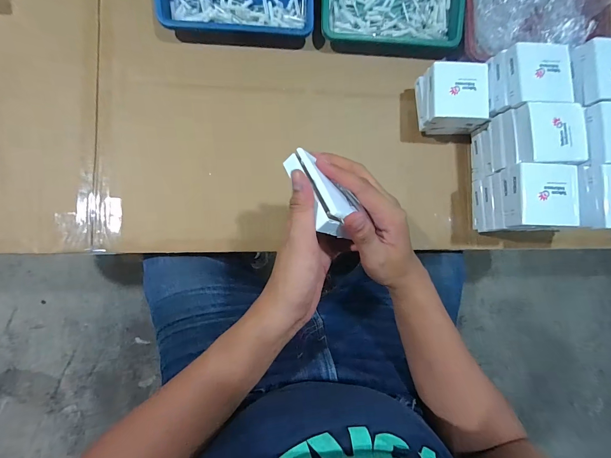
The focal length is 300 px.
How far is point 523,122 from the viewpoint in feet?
1.36

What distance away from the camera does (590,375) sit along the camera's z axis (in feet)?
4.45

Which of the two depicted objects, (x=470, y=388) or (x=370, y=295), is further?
(x=370, y=295)

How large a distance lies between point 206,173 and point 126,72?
19.7 centimetres

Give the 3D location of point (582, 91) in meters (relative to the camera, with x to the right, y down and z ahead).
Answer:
(0.389, -0.193, 0.413)

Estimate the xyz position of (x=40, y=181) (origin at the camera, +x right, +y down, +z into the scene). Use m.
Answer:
(-0.395, -0.070, 0.466)

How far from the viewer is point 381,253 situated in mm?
288

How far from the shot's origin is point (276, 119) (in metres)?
0.61

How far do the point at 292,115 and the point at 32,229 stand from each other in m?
0.47

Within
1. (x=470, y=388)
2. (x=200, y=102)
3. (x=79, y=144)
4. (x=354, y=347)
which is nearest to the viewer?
(x=470, y=388)

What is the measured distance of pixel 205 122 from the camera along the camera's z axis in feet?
1.90

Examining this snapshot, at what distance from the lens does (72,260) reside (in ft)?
3.62

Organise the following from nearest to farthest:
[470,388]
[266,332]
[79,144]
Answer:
[266,332]
[470,388]
[79,144]

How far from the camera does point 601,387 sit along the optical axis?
135.7 cm

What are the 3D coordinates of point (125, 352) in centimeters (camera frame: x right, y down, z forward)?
(-67.5, 46.6, 115.4)

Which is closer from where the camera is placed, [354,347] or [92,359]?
[354,347]

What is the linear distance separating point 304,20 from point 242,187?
310mm

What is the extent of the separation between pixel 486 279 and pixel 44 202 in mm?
1447

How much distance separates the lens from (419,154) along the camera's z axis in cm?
51.9

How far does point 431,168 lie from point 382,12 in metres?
0.28

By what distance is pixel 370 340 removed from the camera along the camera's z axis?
1.391 feet

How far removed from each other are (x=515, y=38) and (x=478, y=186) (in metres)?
0.28

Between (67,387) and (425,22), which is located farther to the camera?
(67,387)
